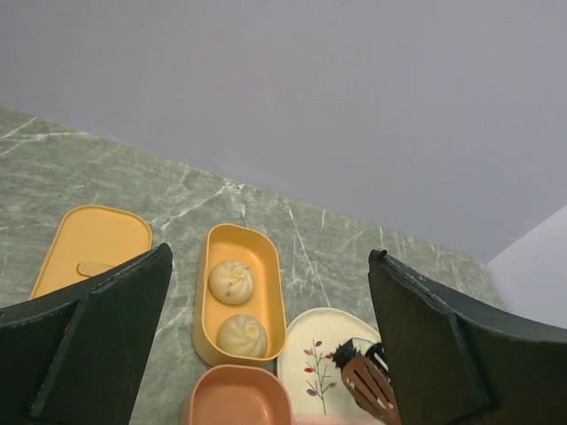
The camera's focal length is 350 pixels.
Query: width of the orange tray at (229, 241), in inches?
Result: 4.3 inches.
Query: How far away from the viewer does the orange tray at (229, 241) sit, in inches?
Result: 19.7 inches.
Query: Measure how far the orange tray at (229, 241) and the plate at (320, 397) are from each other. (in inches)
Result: 9.3 inches.
